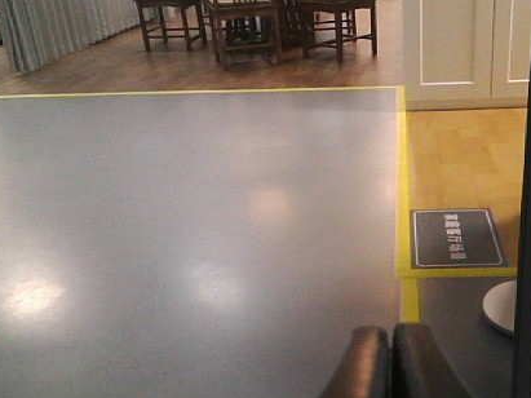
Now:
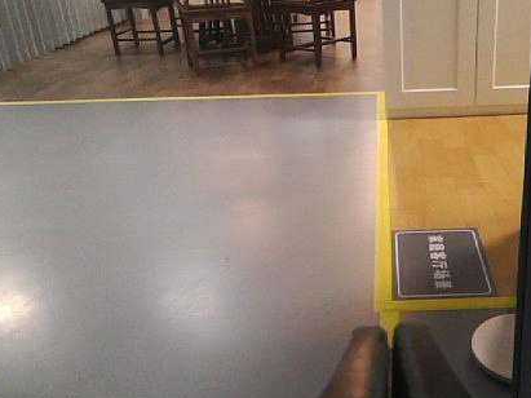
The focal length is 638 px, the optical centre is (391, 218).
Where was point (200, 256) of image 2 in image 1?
[235, 230]
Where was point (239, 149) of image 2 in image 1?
[267, 137]
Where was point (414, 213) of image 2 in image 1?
[431, 195]
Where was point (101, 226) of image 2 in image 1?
[142, 204]
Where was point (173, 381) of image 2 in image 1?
[216, 333]
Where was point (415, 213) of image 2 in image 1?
[432, 195]
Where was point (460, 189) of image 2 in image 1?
[475, 174]
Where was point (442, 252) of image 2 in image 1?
[457, 228]
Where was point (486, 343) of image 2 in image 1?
[495, 303]
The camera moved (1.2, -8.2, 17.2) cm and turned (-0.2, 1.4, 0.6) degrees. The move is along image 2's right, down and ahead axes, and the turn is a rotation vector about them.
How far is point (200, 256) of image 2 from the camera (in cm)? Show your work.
Match in image 1: (235, 230)
Lens distortion: small
Without the rotation = (235, 230) rotated by (0.2, -1.4, -0.6) degrees = (219, 230)
Disparity in y = 230 - 256 = -26 px
Pixels from centre = 230 - 218 = 12 px
Depth = (focal length * move down - pixels from centre * move ahead) / disparity = (638 * (-8.2) - 12 * 17.2) / (-26) = (-5231.6 - 206.4) / (-26) = -5438 / (-26) = 209.2 cm
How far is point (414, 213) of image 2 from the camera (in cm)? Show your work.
Match in image 1: (431, 195)
Lens distortion: small
Without the rotation = (431, 195) rotated by (0.2, -1.4, -0.6) degrees = (415, 192)
Disparity in y = 192 - 213 = -21 px
Pixels from centre = 192 - 218 = -26 px
Depth = (focal length * move down - pixels from centre * move ahead) / disparity = (638 * (-8.2) - (-26) * 17.2) / (-21) = (-5231.6 - (-447.2)) / (-21) = -4784.4 / (-21) = 227.8 cm
